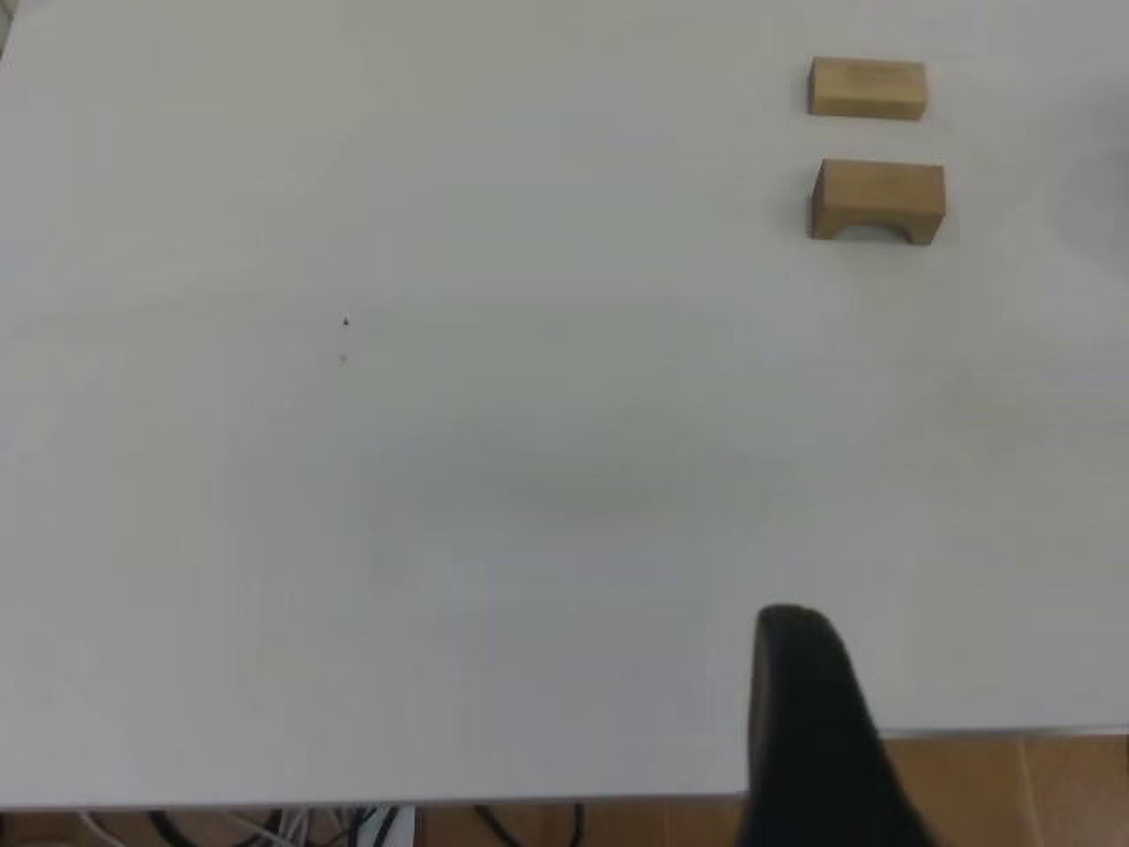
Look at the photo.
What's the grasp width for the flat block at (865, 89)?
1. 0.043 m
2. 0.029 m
2
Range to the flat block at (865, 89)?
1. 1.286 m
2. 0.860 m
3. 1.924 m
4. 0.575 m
4
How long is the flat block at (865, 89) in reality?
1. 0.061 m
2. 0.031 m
1
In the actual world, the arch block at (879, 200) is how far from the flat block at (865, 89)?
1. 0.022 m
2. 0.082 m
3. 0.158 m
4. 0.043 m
2
